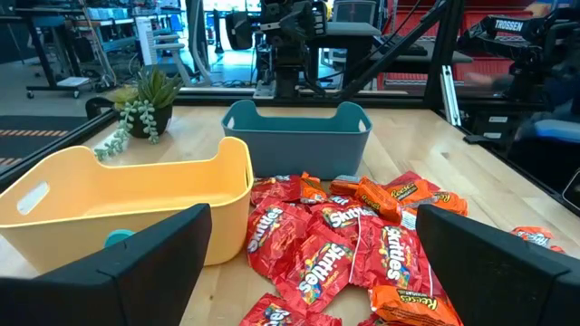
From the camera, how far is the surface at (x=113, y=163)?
It's about 45.6 cm away.
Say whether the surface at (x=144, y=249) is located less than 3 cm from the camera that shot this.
No
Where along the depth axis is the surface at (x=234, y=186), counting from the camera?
Looks like 36.0 cm.
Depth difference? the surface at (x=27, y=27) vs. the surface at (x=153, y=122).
The surface at (x=27, y=27) is farther by 260.5 cm.
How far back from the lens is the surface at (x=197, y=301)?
I'd estimate 24.4 cm.
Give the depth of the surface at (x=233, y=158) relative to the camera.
Approximately 34.6 cm.
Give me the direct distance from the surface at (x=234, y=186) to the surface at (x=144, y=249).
About 29.4 cm apart.
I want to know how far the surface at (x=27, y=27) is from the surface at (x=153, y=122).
approx 393.1 cm
